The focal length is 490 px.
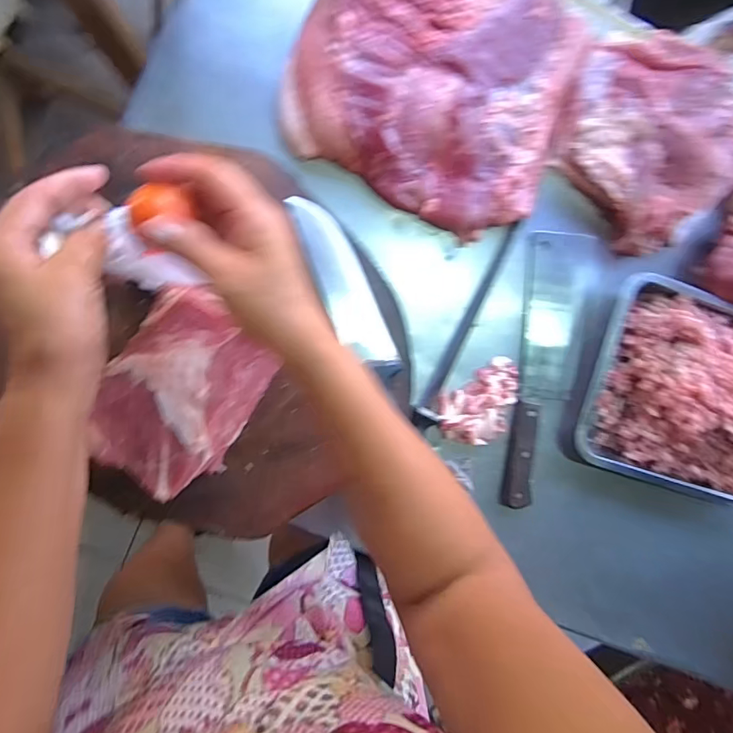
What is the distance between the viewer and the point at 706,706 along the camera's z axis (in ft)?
3.125

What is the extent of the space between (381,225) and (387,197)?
0.042m

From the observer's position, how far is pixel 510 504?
25.60 inches

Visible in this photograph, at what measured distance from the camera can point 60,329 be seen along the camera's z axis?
0.921 ft

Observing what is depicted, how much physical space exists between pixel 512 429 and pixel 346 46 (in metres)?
0.508

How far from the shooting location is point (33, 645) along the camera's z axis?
11.27 inches

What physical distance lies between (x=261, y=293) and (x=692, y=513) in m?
0.730

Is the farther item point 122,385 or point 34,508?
point 122,385

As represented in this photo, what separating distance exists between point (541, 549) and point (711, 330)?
1.214ft

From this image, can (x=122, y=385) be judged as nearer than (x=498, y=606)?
No

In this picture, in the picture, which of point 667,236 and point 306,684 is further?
point 667,236

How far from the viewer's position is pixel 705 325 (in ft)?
2.058

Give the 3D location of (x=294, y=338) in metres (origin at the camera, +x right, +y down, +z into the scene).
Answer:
(-0.044, -0.020, 0.302)

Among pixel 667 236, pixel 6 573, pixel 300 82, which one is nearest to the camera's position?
pixel 6 573

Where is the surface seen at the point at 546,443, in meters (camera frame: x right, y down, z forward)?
(0.245, 0.100, 0.667)

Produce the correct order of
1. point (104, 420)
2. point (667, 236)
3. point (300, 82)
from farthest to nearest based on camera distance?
1. point (667, 236)
2. point (300, 82)
3. point (104, 420)

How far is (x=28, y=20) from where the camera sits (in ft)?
3.667

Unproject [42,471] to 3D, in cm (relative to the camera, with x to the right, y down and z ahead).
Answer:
(-18.7, 5.8, 28.8)

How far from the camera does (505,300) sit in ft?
2.069

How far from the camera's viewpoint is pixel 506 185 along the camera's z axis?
1.919 ft

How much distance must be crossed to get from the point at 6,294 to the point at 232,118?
0.379 metres

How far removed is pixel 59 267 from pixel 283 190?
10.13 inches

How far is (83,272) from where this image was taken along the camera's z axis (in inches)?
11.56
